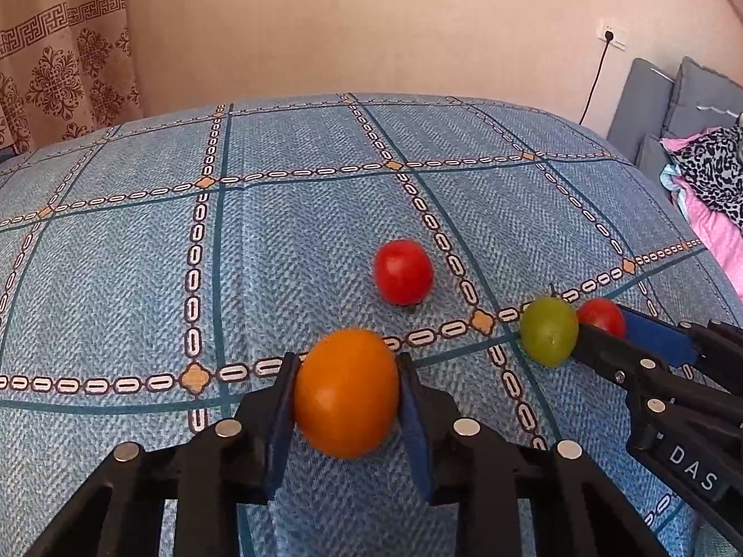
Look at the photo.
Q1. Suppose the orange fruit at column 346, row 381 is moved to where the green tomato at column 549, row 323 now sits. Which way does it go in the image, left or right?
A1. right

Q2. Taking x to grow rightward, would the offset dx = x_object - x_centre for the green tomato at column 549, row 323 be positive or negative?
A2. positive

